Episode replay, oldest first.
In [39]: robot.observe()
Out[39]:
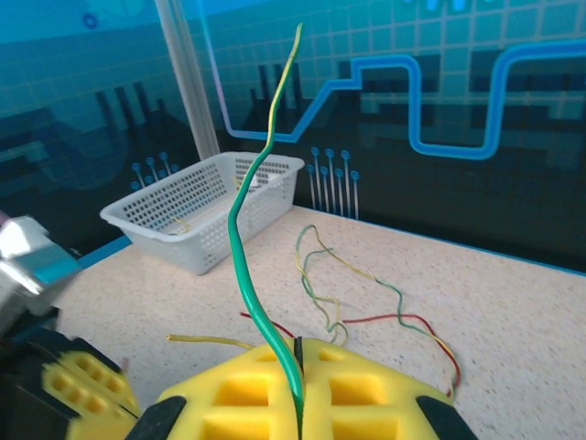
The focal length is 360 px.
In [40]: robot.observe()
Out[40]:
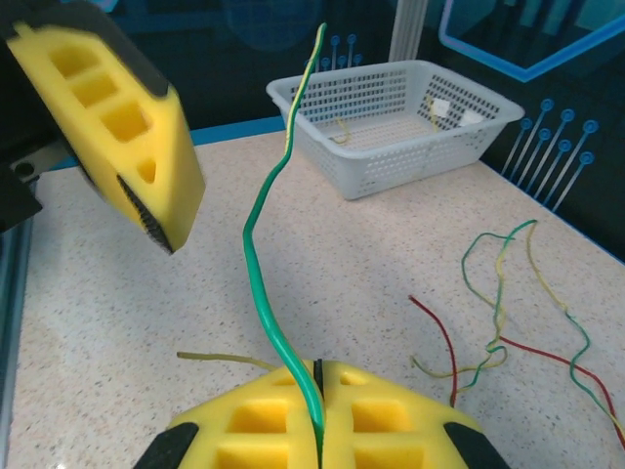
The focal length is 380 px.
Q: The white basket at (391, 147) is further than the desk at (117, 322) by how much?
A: approx. 90 millimetres
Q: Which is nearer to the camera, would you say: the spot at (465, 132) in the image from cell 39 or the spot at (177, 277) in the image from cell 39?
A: the spot at (465, 132) in the image from cell 39
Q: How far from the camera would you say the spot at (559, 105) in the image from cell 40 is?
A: approx. 552 millimetres
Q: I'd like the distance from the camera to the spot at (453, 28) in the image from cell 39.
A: approx. 478 millimetres
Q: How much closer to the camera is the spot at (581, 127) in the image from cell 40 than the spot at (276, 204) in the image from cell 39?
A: 195 millimetres
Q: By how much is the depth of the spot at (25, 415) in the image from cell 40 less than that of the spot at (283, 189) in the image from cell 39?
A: 397 millimetres
